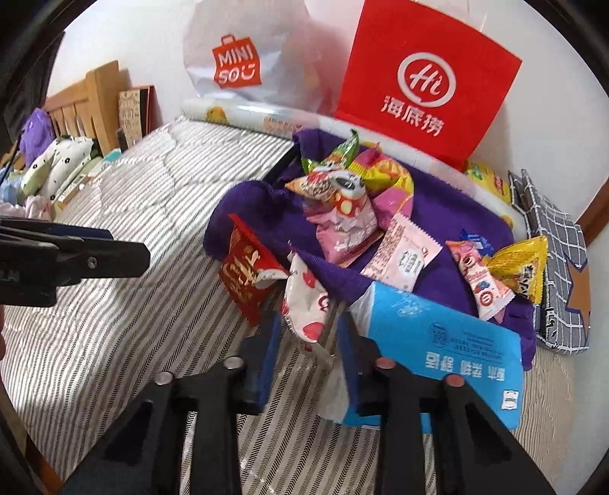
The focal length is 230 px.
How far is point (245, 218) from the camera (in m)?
0.18
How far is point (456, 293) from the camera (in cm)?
21.1
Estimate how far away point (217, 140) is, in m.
0.30
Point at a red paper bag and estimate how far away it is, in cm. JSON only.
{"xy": [426, 88], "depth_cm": 23.2}
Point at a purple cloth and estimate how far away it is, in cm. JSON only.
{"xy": [457, 213], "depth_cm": 28.1}
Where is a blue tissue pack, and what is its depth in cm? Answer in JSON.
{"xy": [442, 335], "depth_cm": 11.9}
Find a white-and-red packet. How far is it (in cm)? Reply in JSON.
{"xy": [308, 305], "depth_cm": 12.7}
